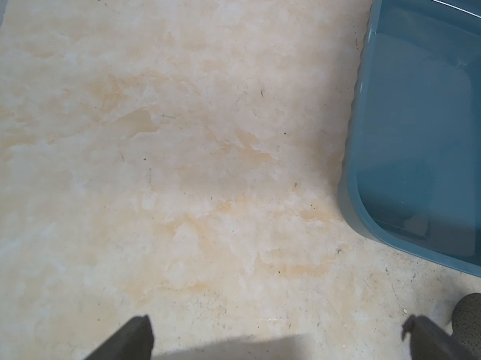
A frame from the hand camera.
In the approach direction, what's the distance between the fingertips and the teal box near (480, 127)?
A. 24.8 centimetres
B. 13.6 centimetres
A
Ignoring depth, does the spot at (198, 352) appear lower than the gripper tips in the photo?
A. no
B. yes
B
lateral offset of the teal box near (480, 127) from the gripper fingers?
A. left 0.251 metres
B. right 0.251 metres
B
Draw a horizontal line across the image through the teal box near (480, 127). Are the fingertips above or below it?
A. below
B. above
A
